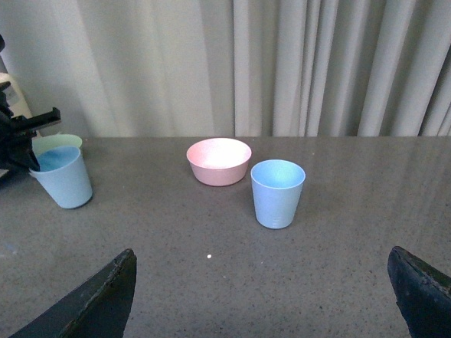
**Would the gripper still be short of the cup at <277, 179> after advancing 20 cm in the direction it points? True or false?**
true

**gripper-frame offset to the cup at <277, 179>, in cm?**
right: 5.6, down: 16.0, forward: 34.6

